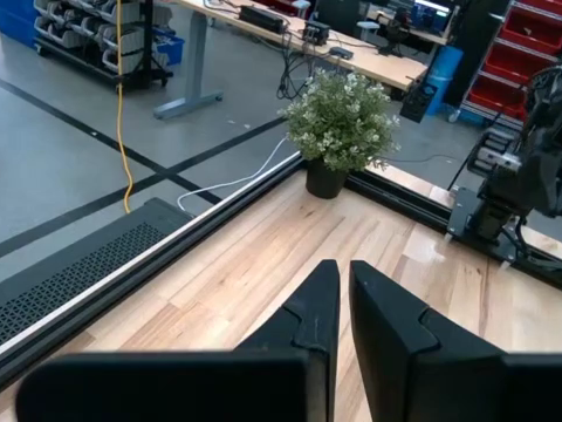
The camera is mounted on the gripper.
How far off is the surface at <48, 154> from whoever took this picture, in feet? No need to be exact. The surface at <48, 154> sits about 7ft away.
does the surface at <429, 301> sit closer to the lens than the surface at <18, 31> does Yes.
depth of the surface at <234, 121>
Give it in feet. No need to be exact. Close to 10ft.
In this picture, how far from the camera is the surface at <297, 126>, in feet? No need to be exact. It's about 2ft away.
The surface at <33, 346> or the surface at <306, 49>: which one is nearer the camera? That's the surface at <33, 346>.
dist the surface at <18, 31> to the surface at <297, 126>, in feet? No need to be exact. Estimated: 11ft.
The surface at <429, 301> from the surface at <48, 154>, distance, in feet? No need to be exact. Straight line: 7ft.
